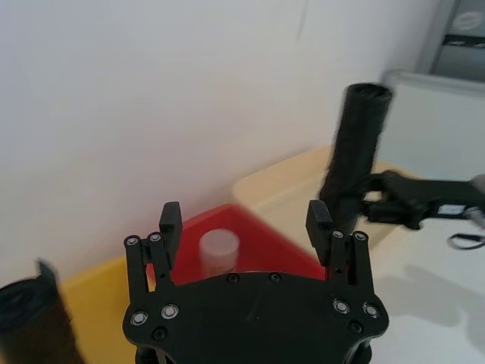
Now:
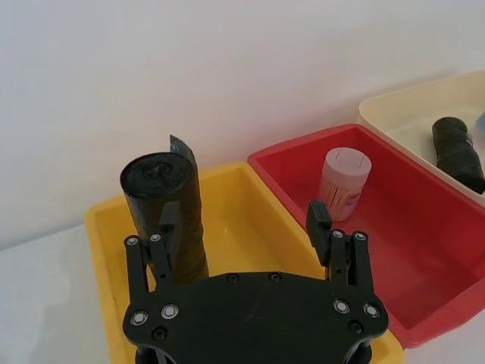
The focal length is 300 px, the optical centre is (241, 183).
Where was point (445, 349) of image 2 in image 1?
out of view
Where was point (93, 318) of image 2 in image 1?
out of view
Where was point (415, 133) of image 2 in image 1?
[281, 203]
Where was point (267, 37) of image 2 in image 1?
[130, 151]
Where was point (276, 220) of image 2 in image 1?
hidden
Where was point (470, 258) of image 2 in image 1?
hidden
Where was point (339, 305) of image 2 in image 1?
on the gripper
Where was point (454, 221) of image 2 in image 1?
hidden
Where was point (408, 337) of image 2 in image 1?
out of view
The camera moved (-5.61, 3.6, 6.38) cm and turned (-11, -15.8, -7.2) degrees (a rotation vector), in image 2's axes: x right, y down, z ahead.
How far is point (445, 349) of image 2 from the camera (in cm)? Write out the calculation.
Same point in image 1: out of view, so can't triangulate
Depth by eye: about 28.0 cm
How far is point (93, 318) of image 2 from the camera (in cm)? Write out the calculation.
Same point in image 1: out of view, so can't triangulate
Depth by eye: about 29.4 cm
